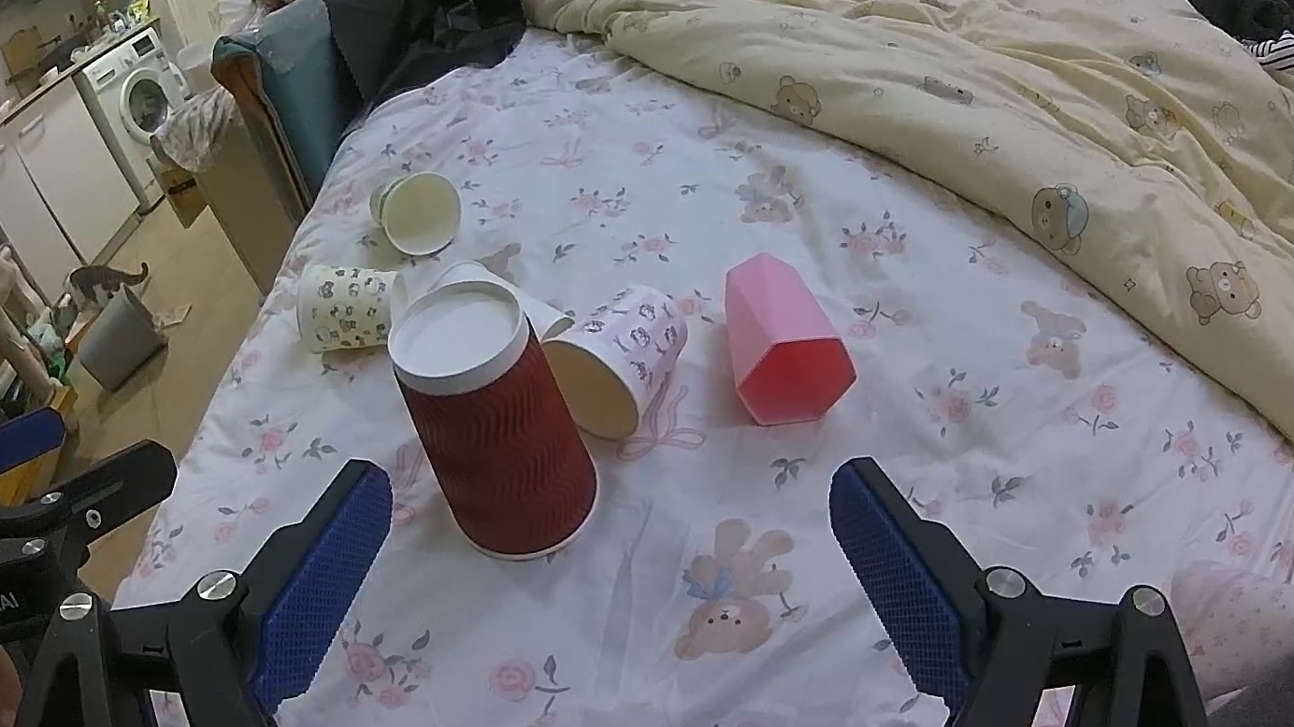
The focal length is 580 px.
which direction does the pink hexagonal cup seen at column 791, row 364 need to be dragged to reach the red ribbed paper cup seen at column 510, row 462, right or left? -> Left
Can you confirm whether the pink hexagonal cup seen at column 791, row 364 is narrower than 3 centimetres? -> No
